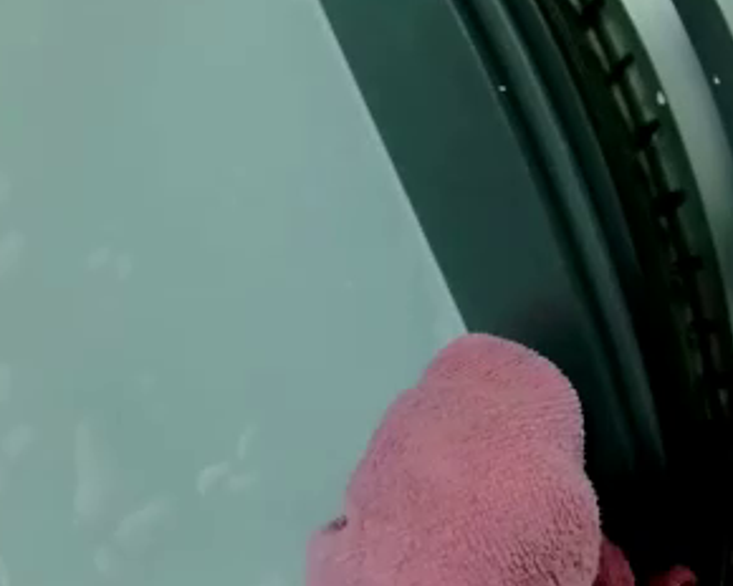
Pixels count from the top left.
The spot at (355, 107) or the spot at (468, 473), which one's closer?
The spot at (468, 473) is in front.

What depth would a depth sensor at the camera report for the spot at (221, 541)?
It's roughly 9.5cm from the lens.

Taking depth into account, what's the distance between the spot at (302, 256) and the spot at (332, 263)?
It's about 0.9cm.

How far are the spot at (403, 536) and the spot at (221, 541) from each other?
Approximately 6.2cm.

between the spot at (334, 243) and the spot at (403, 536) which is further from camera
The spot at (334, 243), by depth.

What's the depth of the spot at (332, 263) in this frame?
It's about 12.2cm away.

